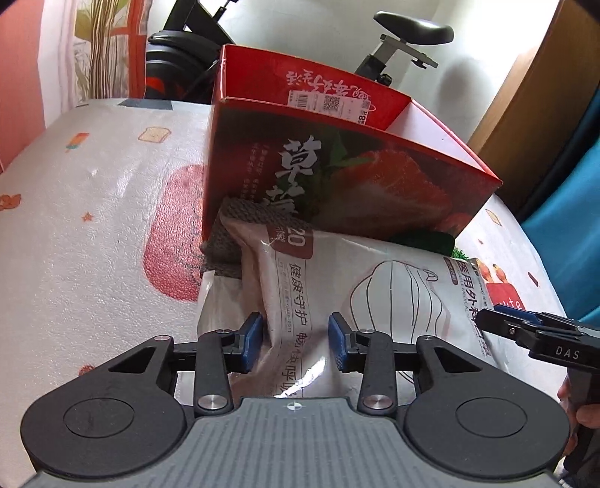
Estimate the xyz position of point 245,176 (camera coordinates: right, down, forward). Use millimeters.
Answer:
(-37, -54, 190)

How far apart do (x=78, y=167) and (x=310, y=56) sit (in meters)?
0.989

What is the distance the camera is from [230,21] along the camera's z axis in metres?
0.788

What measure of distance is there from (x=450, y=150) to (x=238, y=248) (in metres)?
0.293

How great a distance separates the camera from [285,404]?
61 millimetres

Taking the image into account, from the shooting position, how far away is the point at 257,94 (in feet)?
1.091

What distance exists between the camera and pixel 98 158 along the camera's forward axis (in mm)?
257

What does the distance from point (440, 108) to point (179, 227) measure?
84.7 cm

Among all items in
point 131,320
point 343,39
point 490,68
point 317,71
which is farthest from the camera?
point 343,39

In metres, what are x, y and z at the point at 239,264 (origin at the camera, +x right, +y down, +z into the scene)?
(-0.043, 0.007, 0.205)

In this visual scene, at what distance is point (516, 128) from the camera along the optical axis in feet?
1.625

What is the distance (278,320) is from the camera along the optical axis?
0.471 feet

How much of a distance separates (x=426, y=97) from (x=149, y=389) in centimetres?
103.4

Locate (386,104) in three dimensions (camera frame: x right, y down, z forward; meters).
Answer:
(0.135, -0.231, 0.374)

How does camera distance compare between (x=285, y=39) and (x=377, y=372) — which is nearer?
(x=377, y=372)

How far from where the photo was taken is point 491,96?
507 millimetres

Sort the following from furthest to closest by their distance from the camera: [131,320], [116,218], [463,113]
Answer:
1. [463,113]
2. [116,218]
3. [131,320]

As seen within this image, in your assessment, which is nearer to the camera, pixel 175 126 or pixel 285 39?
pixel 175 126

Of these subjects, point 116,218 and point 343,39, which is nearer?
point 116,218

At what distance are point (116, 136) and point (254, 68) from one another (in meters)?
0.203

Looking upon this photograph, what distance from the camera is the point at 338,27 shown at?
2.646ft

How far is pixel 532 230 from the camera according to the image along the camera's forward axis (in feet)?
1.643

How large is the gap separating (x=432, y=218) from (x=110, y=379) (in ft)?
0.947
